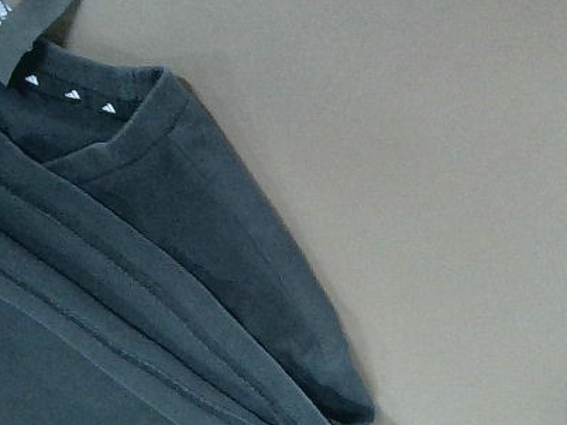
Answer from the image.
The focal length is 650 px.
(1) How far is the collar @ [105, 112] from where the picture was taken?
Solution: 29.4 centimetres
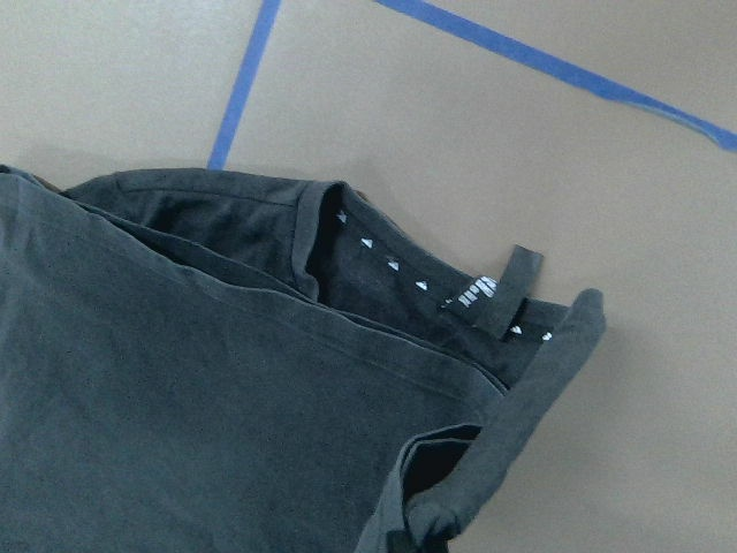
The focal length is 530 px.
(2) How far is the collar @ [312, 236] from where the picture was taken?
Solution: 30.6 centimetres
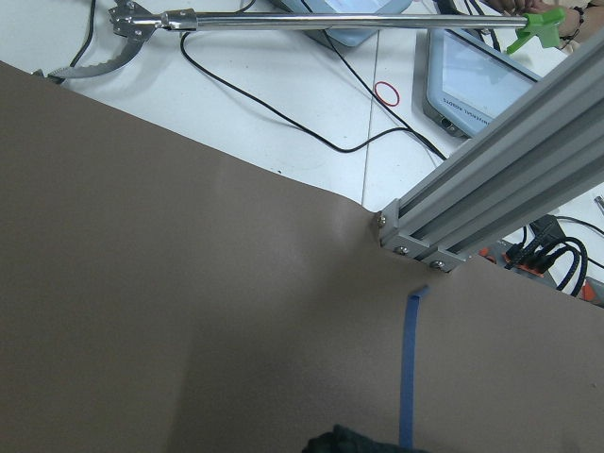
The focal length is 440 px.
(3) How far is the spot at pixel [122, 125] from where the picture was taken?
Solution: 29.0 centimetres
